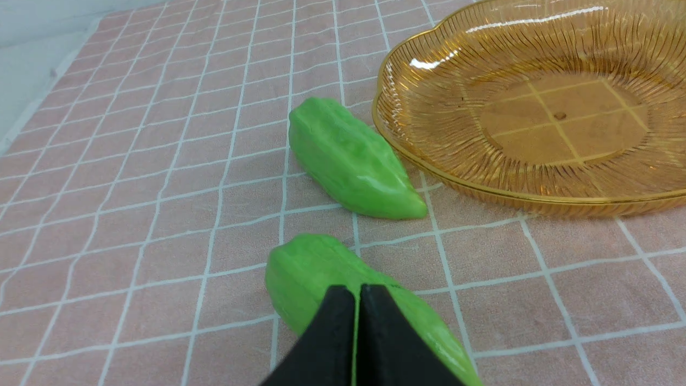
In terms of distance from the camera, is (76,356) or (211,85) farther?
(211,85)

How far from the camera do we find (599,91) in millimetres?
350

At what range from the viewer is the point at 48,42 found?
69.0cm

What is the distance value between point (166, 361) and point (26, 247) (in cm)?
17.5

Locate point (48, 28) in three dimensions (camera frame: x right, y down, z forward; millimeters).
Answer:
(-419, -234, 705)

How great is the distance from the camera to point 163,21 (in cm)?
65.5

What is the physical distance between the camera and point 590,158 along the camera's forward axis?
304 mm

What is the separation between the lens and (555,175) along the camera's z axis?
11.77 inches

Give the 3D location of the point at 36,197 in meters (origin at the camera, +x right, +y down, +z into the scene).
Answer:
(-0.251, 0.004, 0.406)

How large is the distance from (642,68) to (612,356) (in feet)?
0.766

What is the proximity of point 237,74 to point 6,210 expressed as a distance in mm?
234

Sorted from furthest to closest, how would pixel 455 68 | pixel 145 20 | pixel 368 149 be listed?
pixel 145 20
pixel 455 68
pixel 368 149

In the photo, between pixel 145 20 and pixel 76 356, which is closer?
pixel 76 356

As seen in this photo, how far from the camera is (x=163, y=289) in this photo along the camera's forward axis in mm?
300

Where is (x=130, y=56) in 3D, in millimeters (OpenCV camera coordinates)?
(-252, -163, 590)

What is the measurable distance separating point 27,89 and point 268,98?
0.333 m

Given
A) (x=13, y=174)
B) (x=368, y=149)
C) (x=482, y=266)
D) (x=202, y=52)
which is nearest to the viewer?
(x=482, y=266)

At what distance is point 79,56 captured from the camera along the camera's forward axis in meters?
0.626

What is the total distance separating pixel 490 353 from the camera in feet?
0.742

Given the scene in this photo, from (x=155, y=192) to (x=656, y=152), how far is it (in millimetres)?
341

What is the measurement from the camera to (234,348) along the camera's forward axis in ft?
0.847

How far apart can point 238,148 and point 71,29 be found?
480mm

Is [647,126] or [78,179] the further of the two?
[78,179]
